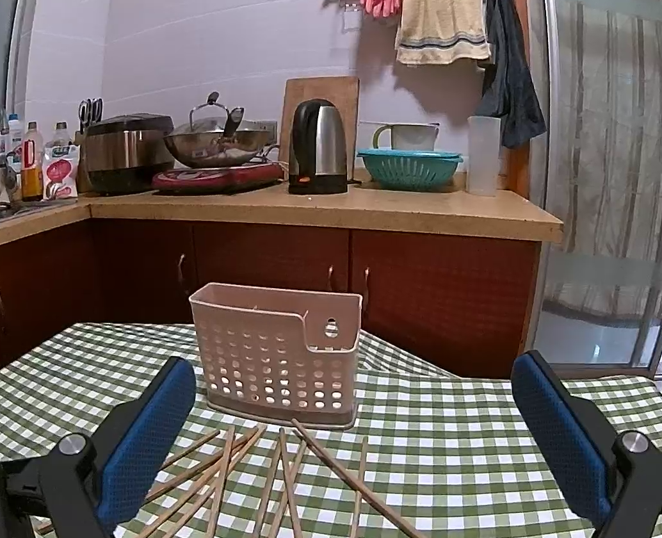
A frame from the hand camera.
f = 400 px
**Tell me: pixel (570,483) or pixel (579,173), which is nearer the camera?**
pixel (570,483)

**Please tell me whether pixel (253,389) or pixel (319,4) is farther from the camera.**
pixel (319,4)

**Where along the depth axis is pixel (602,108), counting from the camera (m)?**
1.205 m

